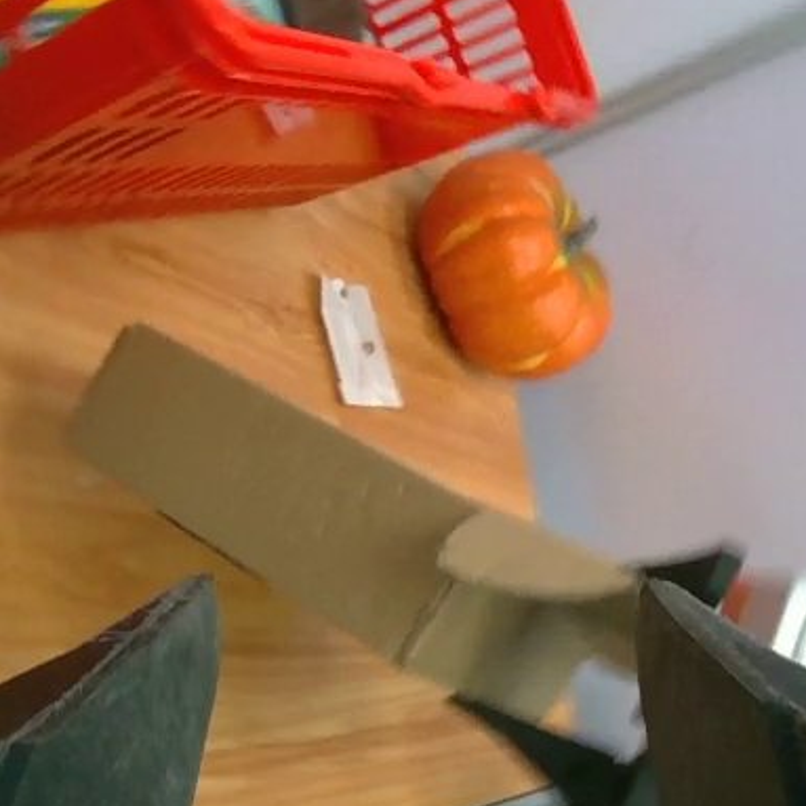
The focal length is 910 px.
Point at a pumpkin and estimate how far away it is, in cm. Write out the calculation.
Location: (514, 274)
Endpoints: (434, 296), (589, 236)
Size in the image = √((589 - 434)² + (296 - 236)²) = 166 px
Actual size ≈ 15.6 cm
Distance from the camera = focal length · actual size / size in the image = 910 · 15.6 / 166 = 85.5 cm
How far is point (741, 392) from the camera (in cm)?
95.3
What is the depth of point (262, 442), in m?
0.36
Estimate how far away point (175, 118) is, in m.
0.33
